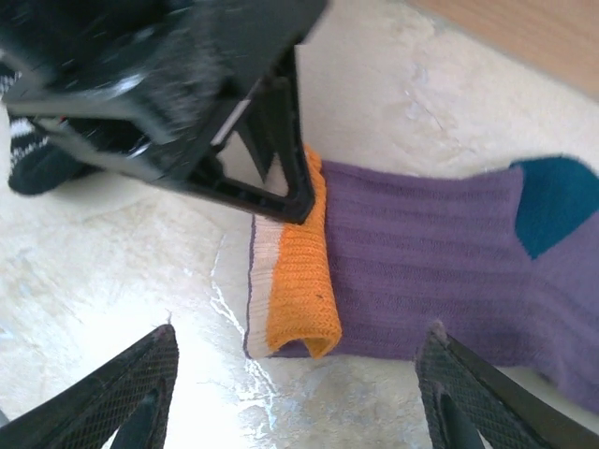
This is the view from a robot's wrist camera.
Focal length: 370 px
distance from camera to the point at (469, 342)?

Roughly 158 mm from the viewpoint.

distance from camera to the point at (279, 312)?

Roughly 141 mm from the viewpoint.

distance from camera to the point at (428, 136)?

Roughly 192 mm from the viewpoint.

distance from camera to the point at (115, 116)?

Roughly 72 mm from the viewpoint.

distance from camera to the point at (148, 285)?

Roughly 180 mm from the viewpoint.

